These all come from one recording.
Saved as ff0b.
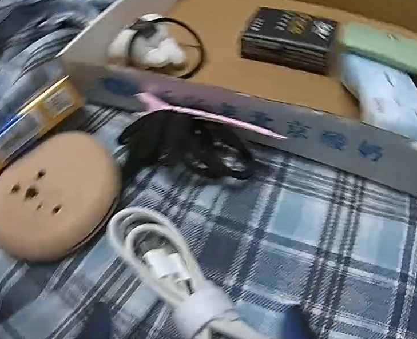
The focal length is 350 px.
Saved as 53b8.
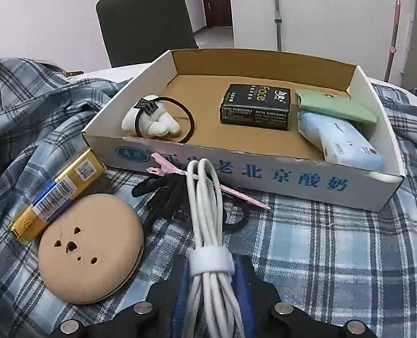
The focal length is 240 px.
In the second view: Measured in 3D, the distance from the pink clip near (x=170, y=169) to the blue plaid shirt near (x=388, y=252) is one hundred fifty-nine millimetres.
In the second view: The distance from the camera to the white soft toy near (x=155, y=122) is two hundred fifteen millimetres.
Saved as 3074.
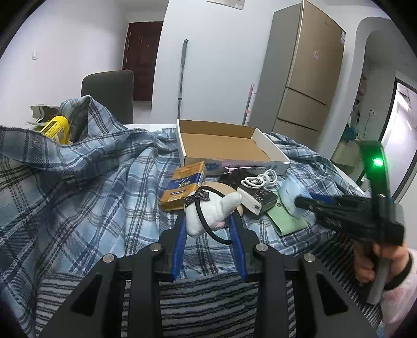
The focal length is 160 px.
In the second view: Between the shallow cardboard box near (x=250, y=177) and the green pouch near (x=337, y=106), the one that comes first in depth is the shallow cardboard box.
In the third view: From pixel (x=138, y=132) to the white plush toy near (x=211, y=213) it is two hundred forty-eight millimetres.
